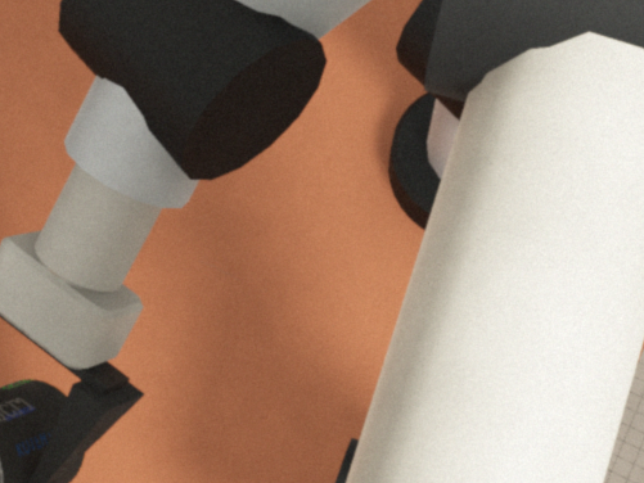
In camera coordinates, point (34,181) has a depth of 93.3 centimeters.
The range from the camera to point (446,107) is 81.6 centimeters.
Relative to the camera, point (36,283) sits at a depth of 65.0 centimeters.
